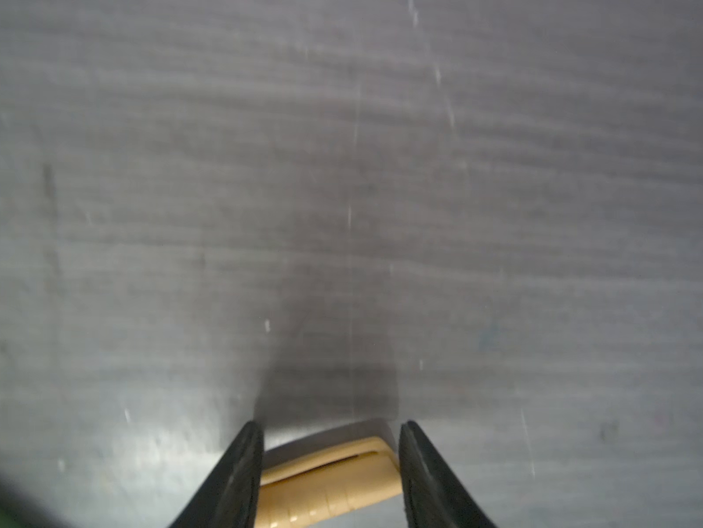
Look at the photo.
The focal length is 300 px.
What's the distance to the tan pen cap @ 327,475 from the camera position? Close to 3.8 inches.
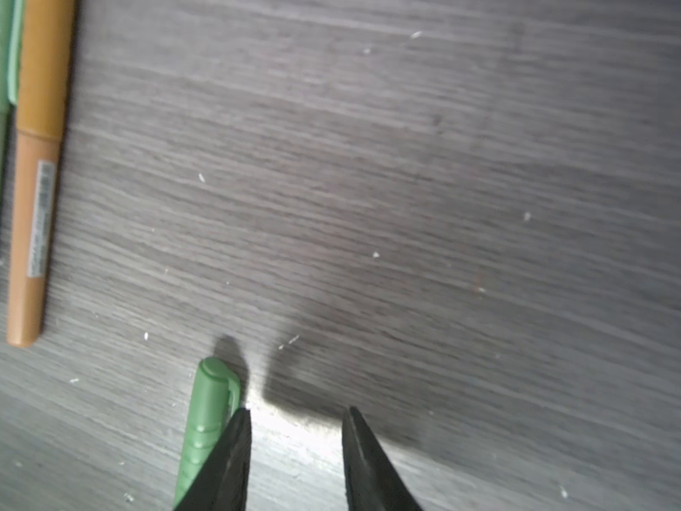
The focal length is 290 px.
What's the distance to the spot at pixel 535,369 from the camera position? Close to 3.8 inches.
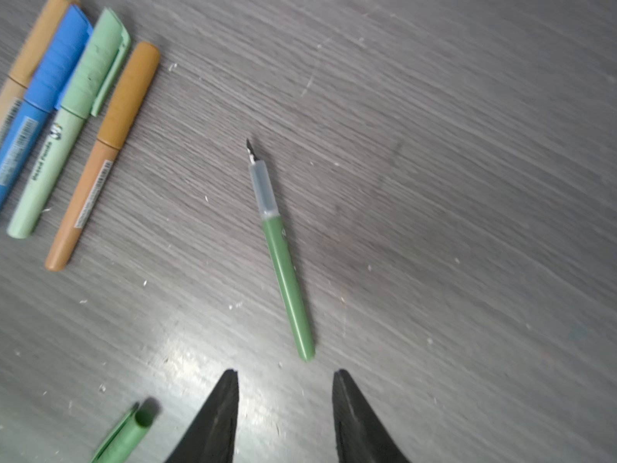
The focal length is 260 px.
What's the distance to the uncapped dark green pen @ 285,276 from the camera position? Close to 5.8 inches.
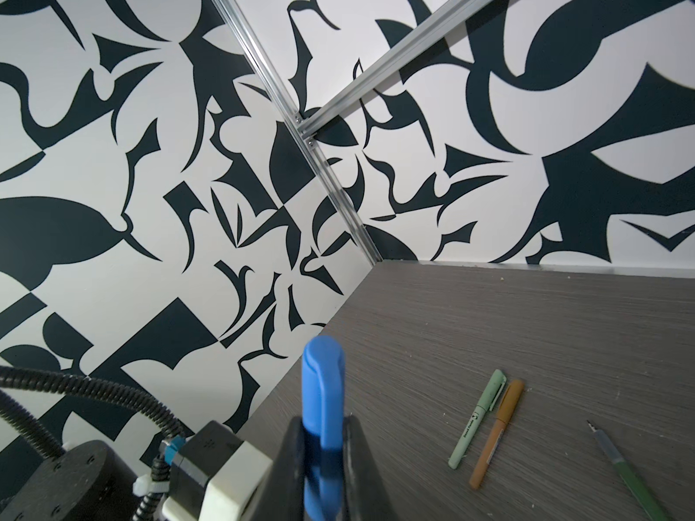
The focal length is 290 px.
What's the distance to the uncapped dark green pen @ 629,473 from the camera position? Close to 11.4 inches.
